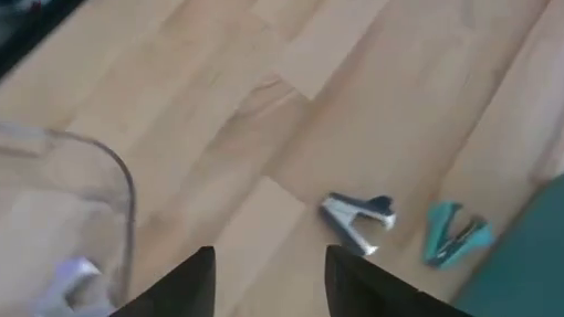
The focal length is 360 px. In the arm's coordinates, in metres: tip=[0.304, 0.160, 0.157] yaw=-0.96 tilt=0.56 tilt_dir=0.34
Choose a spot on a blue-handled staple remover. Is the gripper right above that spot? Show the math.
Blue-handled staple remover: at (447, 247)
Going straight down, the gripper lands at: (216, 264)
Error right in the picture ≈ 0.193 m
Error up in the picture ≈ 0.015 m
Picture right, in the arm's axes = (cos(yaw), sin(yaw)) = (cos(-0.96), sin(-0.96)) = (0.574, -0.819)
Picture up, in the arm's axes = (-sin(yaw), cos(yaw)) = (0.819, 0.574)
Move = error right × picture right + error up × picture up = 0.193 × (0.574, -0.819) + 0.015 × (0.819, 0.574) = (0.123, -0.149) m
Goal = tip + move = (0.304, 0.160) + (0.123, -0.149) = (0.427, 0.011) m
Distance to move = √(0.123² + (-0.149)²) = 0.193 m
Lined up (within 0.02 m)? 0.193 ≥ 0.02, so no
